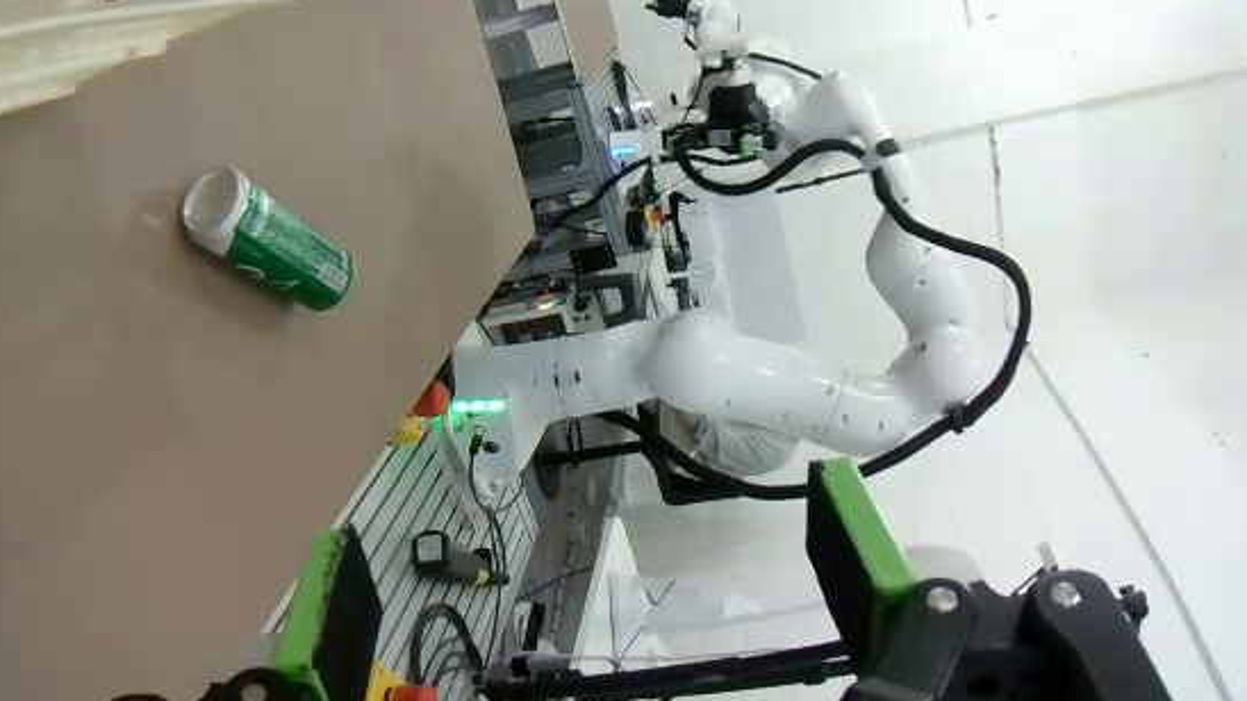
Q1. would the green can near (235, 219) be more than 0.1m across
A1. no

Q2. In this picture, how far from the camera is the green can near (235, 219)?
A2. around 0.478m

